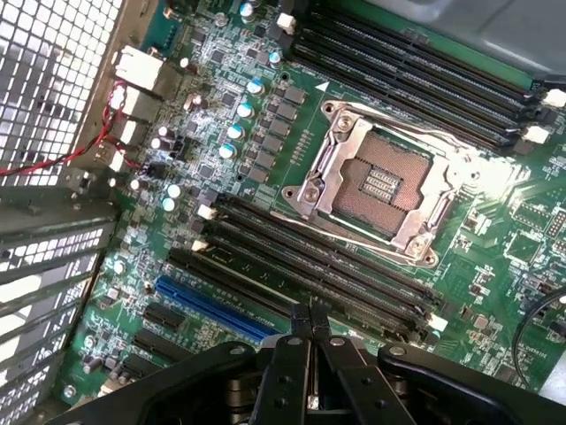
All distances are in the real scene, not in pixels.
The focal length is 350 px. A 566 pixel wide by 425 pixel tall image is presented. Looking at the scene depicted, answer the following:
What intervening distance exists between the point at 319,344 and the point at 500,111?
0.548 ft

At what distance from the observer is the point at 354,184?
0.206 meters

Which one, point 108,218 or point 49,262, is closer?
point 49,262

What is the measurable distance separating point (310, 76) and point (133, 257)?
0.528 feet

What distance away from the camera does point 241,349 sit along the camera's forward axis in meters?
0.104

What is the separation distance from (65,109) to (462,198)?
219 mm

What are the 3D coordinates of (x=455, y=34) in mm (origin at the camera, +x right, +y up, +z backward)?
(96, 101, -191)

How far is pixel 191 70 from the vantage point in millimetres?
207

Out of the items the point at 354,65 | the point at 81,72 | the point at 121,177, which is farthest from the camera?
the point at 121,177

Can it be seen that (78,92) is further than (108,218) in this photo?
No

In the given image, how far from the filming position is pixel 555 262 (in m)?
0.200

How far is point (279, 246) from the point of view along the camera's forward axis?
0.702 ft

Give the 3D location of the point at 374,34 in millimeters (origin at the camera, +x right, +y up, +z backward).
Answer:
(52, 103, -197)

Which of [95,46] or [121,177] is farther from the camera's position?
[121,177]

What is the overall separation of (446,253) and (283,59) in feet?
0.494

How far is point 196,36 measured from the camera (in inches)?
8.28

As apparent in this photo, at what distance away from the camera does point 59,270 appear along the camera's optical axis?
19.3cm

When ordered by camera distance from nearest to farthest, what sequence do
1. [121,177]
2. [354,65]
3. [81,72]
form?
[81,72], [354,65], [121,177]

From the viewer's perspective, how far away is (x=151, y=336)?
0.753 feet

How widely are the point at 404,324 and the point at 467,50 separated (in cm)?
16.3

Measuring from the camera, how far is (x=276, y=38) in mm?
200

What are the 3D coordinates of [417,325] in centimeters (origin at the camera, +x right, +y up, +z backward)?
(7.8, -6.3, -20.0)
